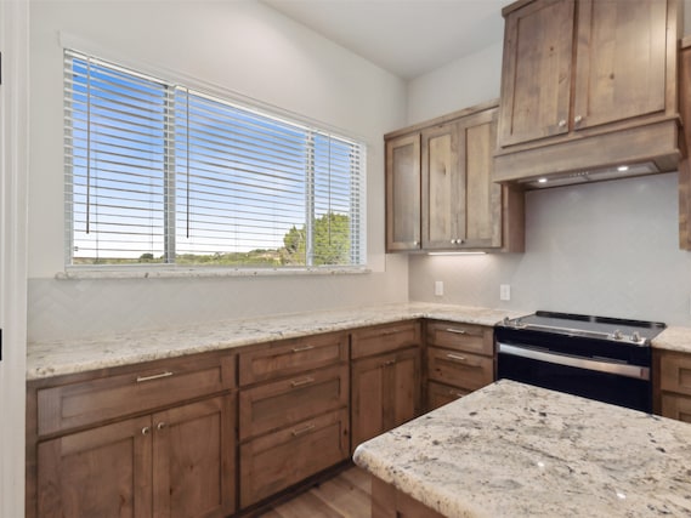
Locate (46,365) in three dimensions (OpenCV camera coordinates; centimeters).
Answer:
(-105, 38, 142)

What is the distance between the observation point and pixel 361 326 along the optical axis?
2.45 m

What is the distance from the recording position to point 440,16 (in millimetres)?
2702

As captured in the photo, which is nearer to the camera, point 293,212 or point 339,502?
point 339,502

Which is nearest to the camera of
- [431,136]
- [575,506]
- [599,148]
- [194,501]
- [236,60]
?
[575,506]

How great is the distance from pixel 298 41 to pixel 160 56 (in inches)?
40.4

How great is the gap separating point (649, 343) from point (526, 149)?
1237mm

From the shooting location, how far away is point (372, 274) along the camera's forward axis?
335 centimetres

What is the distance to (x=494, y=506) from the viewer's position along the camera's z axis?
59 centimetres

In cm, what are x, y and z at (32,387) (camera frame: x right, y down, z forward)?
(-108, 44, 139)

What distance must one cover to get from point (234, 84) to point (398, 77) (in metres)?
1.72

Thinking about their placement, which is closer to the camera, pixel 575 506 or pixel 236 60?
pixel 575 506

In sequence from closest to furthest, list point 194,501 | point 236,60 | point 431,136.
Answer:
point 194,501
point 236,60
point 431,136

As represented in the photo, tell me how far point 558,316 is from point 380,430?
1447 mm

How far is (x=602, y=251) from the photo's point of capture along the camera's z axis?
2562mm

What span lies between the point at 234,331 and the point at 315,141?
5.19ft

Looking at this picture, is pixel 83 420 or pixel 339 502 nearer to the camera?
pixel 83 420

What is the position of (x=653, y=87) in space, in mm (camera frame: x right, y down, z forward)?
(1524, -846, 1920)

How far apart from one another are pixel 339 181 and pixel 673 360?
2.35 meters

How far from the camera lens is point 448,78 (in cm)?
337

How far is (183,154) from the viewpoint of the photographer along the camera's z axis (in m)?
2.28

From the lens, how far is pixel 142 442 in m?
1.62

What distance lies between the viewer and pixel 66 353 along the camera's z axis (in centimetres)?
162
